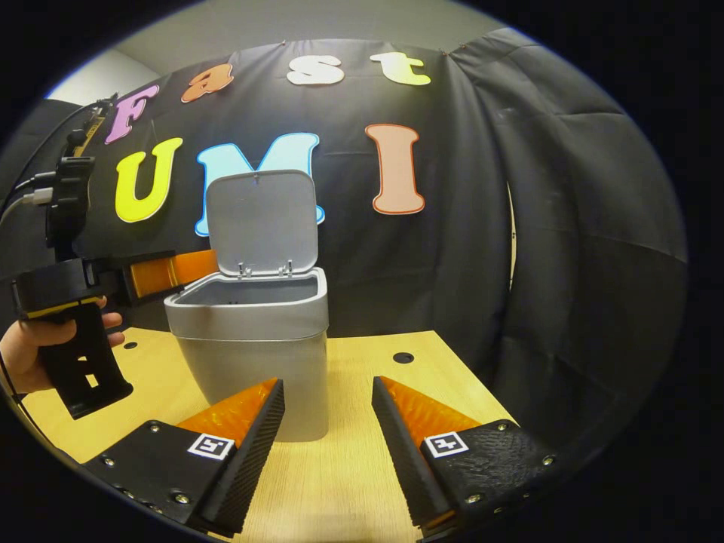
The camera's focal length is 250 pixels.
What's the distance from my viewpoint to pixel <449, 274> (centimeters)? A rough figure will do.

69

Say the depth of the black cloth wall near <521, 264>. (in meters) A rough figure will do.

0.58

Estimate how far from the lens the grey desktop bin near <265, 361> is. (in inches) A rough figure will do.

9

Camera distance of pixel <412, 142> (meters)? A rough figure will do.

0.58

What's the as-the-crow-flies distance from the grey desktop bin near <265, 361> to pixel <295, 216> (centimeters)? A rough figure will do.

25

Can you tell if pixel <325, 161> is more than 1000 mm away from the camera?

no

